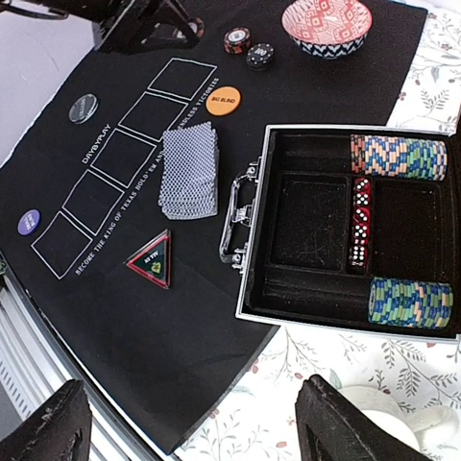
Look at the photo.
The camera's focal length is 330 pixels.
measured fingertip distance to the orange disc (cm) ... 39.3
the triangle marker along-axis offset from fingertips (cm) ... 26.1
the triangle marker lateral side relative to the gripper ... left
